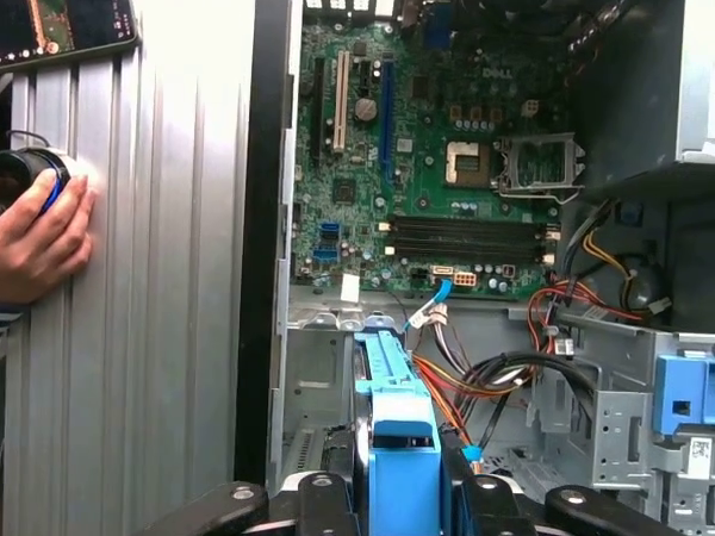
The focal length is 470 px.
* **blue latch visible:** Yes.
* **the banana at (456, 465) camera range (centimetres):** Banana not found.
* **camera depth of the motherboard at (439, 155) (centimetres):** 43
